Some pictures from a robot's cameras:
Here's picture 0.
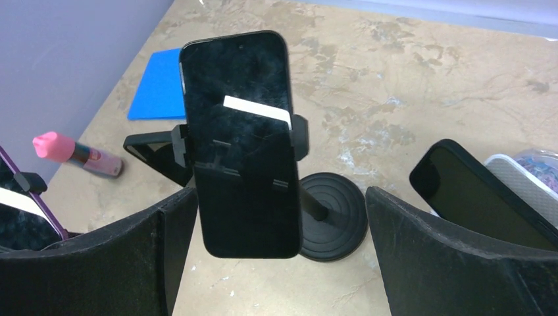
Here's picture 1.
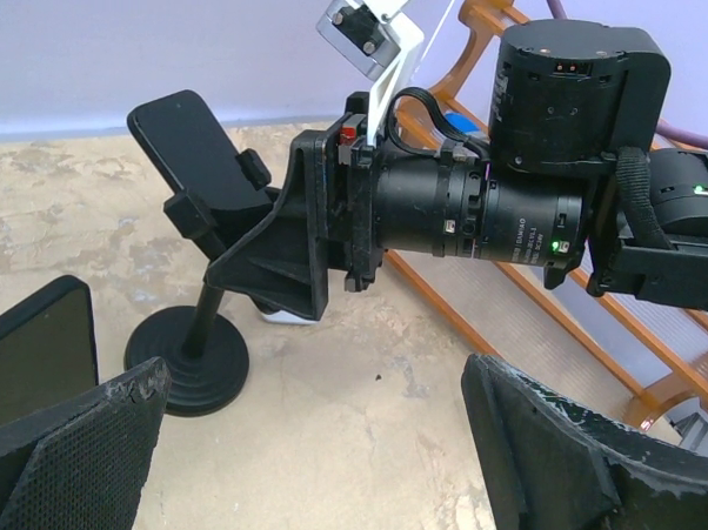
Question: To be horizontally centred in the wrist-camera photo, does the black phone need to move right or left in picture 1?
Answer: right

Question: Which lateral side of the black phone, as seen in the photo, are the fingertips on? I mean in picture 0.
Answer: left

